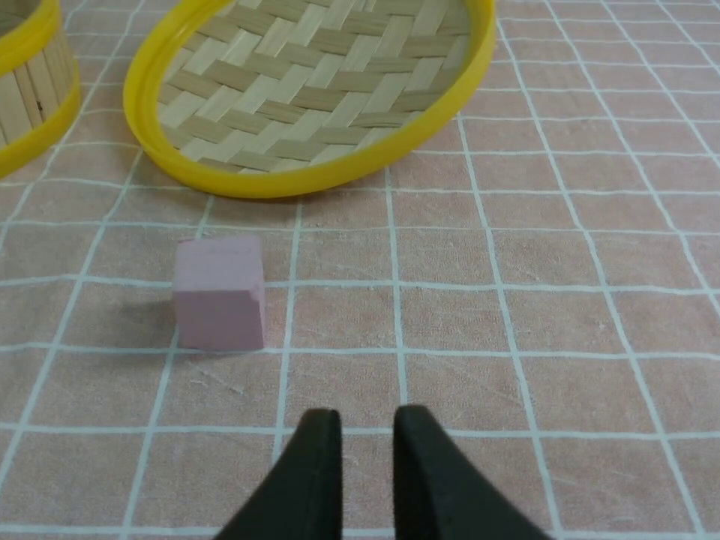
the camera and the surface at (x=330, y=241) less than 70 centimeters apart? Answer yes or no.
yes
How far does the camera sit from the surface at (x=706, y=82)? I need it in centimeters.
around 48.6 centimeters
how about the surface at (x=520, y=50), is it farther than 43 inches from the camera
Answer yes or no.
no
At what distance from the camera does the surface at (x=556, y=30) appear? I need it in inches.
around 21.8 inches
